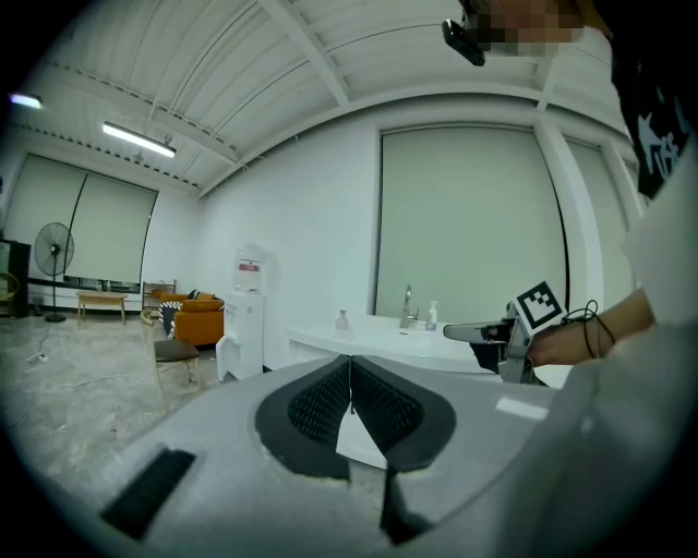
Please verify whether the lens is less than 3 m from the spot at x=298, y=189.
yes
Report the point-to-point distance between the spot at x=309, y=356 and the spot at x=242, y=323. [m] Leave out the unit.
1.02
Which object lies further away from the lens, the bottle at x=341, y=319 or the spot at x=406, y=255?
spot at x=406, y=255
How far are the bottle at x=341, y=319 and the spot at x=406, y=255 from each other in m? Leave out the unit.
0.68
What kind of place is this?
A large indoor room with white walls
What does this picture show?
A fisheye view past a gripper's dark jaws shows a white room with a sink counter, a water dispenser, an orange sofa and someone's arm by another gripper with a square black-and-white marker.
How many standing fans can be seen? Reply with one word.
One
